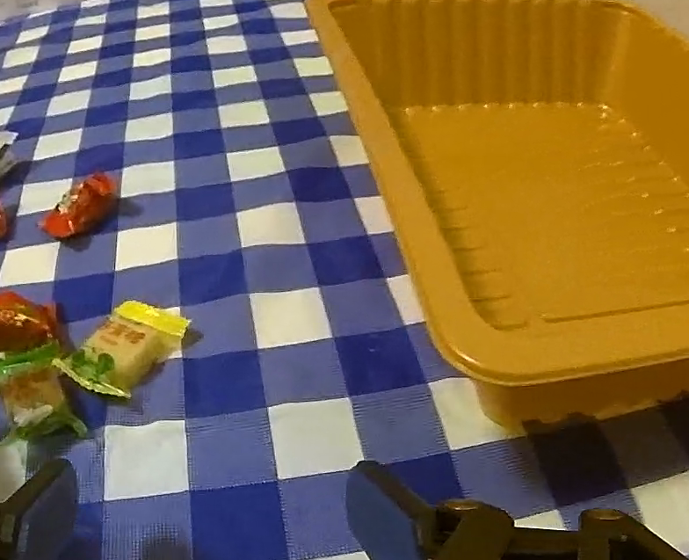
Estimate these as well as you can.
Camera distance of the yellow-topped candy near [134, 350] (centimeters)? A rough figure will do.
Looking through the camera, the yellow-topped candy near [134, 350] is about 22 centimeters away.
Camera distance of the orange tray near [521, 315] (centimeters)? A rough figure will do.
Looking through the camera, the orange tray near [521, 315] is about 25 centimeters away.
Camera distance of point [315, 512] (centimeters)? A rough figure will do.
Looking through the camera, point [315, 512] is about 19 centimeters away.
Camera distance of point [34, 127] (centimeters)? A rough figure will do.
Looking through the camera, point [34, 127] is about 37 centimeters away.
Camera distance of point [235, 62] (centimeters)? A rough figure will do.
Looking through the camera, point [235, 62] is about 43 centimeters away.
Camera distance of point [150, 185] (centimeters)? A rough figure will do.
Looking through the camera, point [150, 185] is about 31 centimeters away.
